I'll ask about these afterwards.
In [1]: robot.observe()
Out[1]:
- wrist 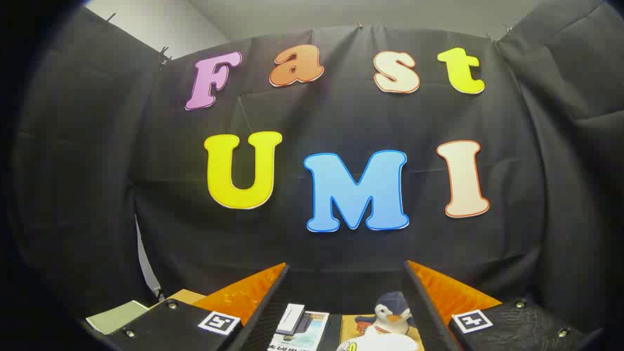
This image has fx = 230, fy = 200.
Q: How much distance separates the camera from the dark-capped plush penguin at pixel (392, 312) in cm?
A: Somewhere near 40.3 cm.
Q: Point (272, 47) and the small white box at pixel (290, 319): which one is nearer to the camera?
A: the small white box at pixel (290, 319)
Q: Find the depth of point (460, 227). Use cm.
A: I'd estimate 63.4 cm.
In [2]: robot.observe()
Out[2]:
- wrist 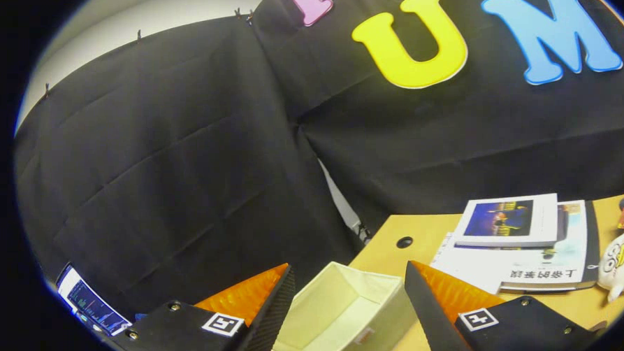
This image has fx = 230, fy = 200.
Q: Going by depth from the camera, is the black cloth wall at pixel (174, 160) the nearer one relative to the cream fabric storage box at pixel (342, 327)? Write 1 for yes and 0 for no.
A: 0
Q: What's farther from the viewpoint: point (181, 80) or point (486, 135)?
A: That's point (181, 80).
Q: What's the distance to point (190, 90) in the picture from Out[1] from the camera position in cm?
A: That's 98.1 cm.
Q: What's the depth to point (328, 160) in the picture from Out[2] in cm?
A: Somewhere near 102.9 cm.
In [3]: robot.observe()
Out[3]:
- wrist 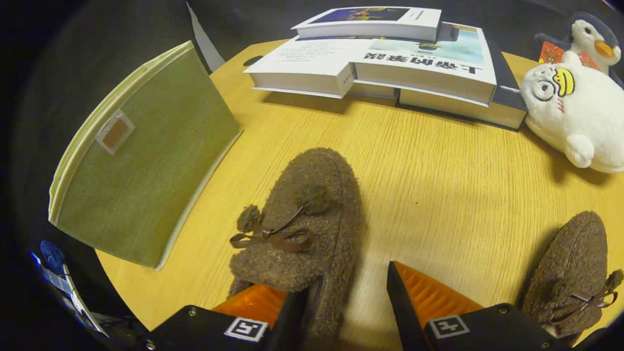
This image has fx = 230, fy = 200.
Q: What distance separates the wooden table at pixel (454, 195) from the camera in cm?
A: About 18.5 cm.
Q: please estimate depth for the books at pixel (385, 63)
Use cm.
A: I'd say 21.5 cm.
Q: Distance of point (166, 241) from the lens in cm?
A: 24.8 cm, roughly.
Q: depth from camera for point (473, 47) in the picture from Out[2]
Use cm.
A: That's 38.2 cm.
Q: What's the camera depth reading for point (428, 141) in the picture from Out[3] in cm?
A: Estimated at 23.0 cm.
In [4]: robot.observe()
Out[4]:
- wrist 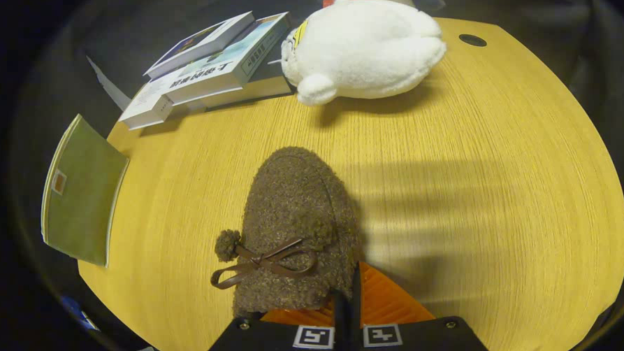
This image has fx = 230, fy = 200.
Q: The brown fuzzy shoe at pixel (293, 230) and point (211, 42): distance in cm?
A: Around 37.6 cm, point to point.
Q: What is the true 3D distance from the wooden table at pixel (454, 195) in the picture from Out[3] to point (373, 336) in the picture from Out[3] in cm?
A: Around 16.4 cm, point to point.
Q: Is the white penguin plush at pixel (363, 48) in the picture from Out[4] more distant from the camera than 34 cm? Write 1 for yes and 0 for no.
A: 0
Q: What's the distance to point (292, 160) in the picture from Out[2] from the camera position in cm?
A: That's 100.0 cm.
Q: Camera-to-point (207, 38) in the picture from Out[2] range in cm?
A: About 88.4 cm from the camera.
